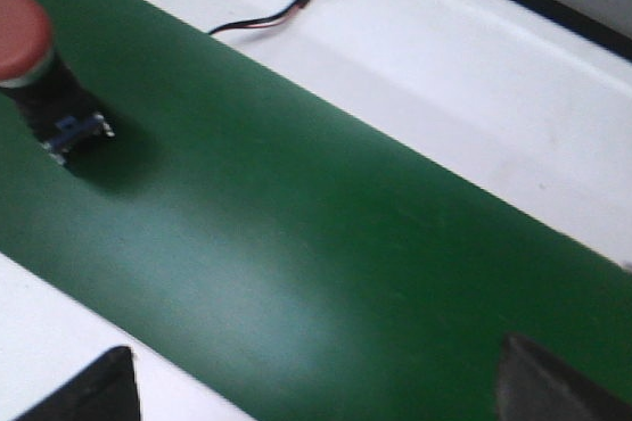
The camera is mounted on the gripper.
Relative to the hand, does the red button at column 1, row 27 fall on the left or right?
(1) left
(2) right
1
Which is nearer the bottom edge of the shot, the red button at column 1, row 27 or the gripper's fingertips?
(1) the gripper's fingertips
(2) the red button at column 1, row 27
1
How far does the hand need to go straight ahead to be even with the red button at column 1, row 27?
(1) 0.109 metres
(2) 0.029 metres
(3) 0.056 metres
1
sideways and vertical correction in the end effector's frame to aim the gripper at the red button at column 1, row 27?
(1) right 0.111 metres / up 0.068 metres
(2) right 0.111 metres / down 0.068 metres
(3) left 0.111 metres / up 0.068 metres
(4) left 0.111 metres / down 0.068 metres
3
